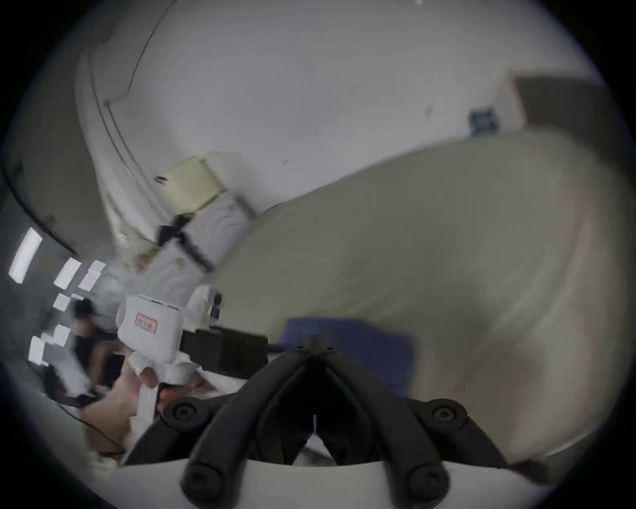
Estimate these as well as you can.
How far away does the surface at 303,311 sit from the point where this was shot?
approx. 37.8 cm
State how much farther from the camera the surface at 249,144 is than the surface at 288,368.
approx. 113.4 cm
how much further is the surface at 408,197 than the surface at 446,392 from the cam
approx. 34.3 cm
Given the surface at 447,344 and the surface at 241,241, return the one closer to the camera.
the surface at 447,344
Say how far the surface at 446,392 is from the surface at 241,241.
approx. 124.5 cm
